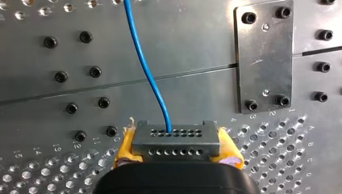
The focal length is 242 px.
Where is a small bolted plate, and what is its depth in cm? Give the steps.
Location: (263, 56)
Opposite edges: (236, 56), (291, 56)
Span in pixels = 291 - 236 = 55 px
Actual span ≈ 5.0 cm
Depth = focal length * actual span / span in pixels = 242 * 5.0 / 55 = 22.0 cm
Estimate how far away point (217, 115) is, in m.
0.244
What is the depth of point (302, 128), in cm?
25.5
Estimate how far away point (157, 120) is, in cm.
24.1
